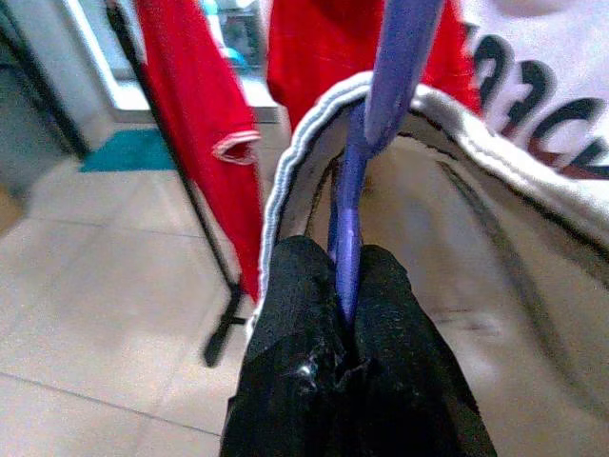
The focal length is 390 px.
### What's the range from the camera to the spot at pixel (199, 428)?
It's about 808 millimeters away.

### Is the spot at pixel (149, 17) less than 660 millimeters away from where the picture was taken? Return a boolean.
True

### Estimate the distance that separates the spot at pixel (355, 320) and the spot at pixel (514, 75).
About 497 millimeters, straight-line.

